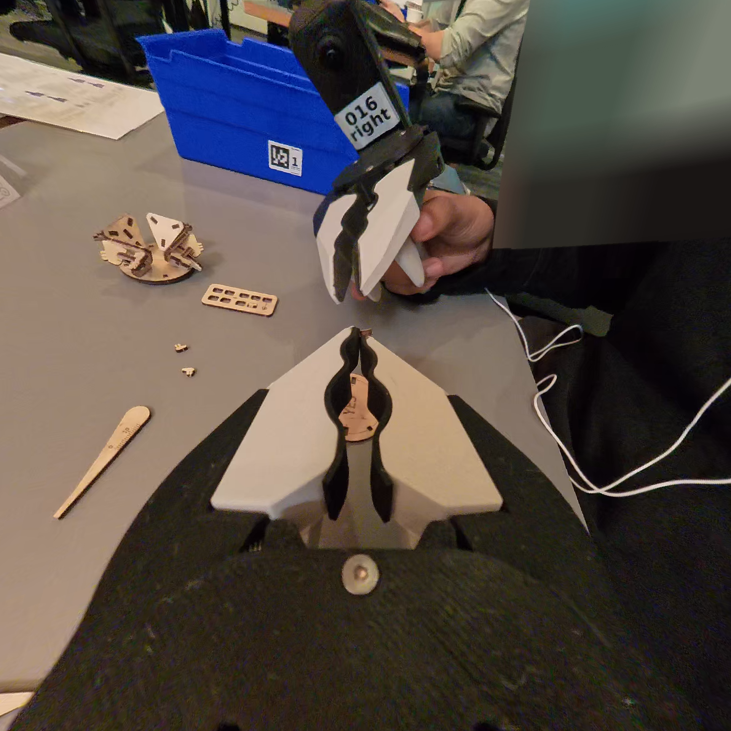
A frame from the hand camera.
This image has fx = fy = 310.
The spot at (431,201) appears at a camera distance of 20.4 cm.
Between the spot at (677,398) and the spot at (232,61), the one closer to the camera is the spot at (677,398).
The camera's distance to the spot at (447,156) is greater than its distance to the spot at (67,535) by 158.8 cm.
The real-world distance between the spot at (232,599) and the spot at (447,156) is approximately 212.2 cm.
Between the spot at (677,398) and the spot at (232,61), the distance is 65.9 cm.
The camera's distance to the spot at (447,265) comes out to 25.5 cm.
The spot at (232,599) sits 4.7 cm from the camera.
